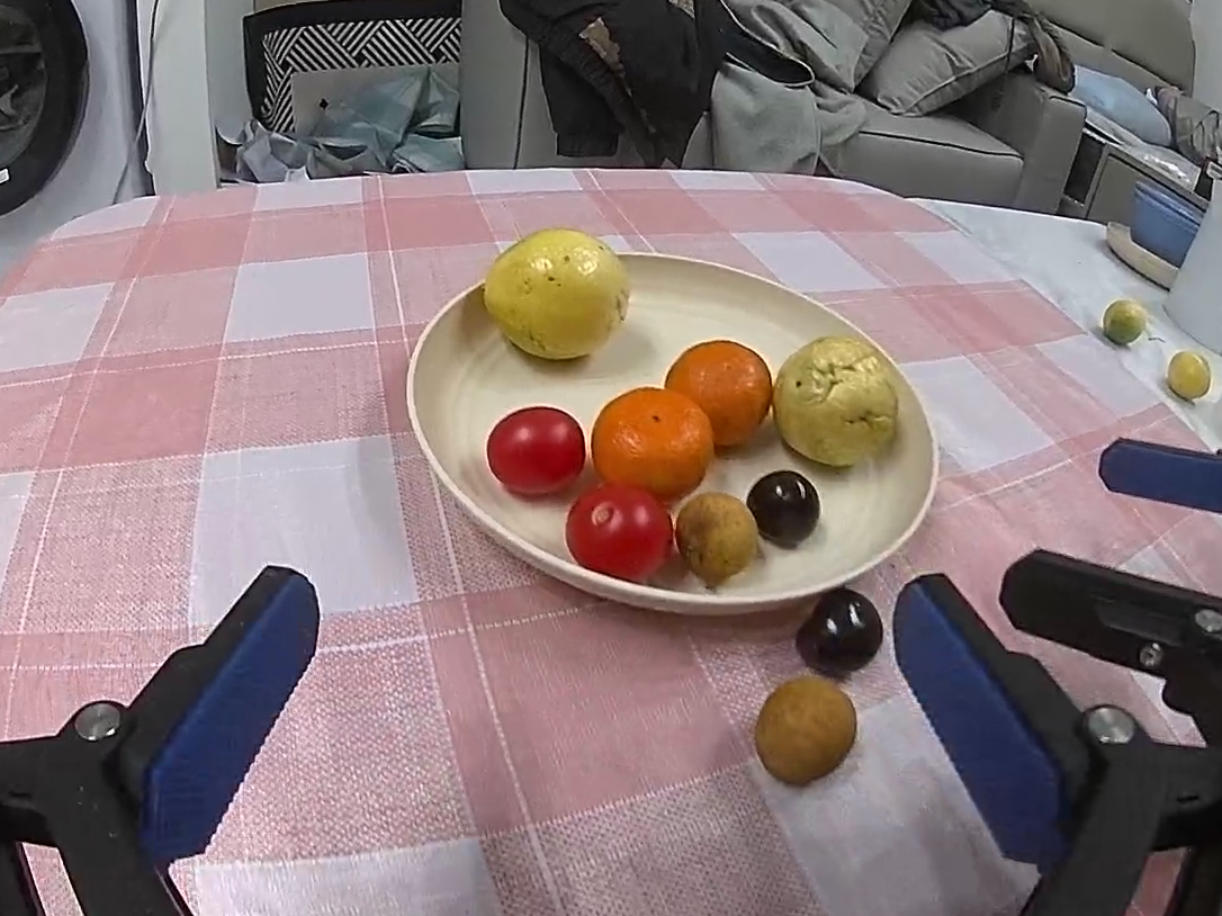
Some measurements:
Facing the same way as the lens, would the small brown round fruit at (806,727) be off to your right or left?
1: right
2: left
1
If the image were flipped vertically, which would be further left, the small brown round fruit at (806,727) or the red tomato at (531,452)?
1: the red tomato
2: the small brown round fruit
1
